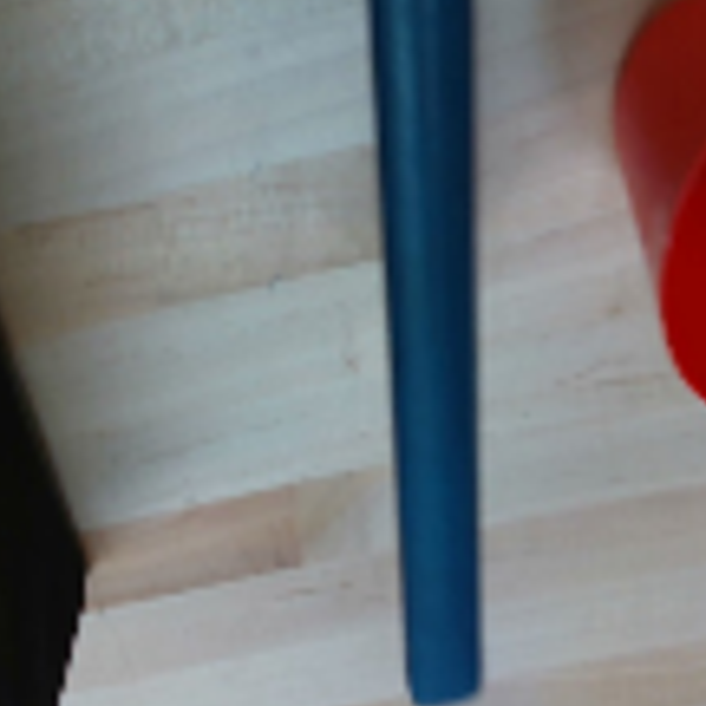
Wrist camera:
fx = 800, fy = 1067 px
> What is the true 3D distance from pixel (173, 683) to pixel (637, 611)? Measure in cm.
23.0 cm.
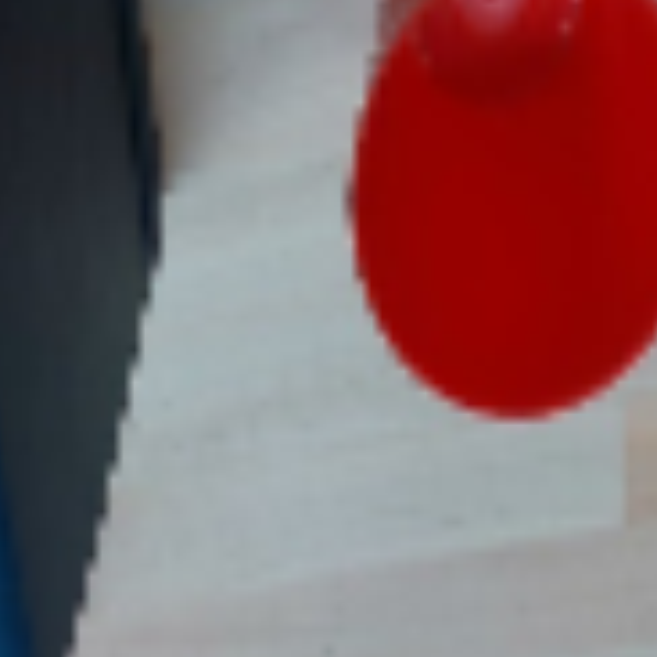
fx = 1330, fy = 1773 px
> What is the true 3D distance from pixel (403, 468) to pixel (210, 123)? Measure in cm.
10.2 cm.
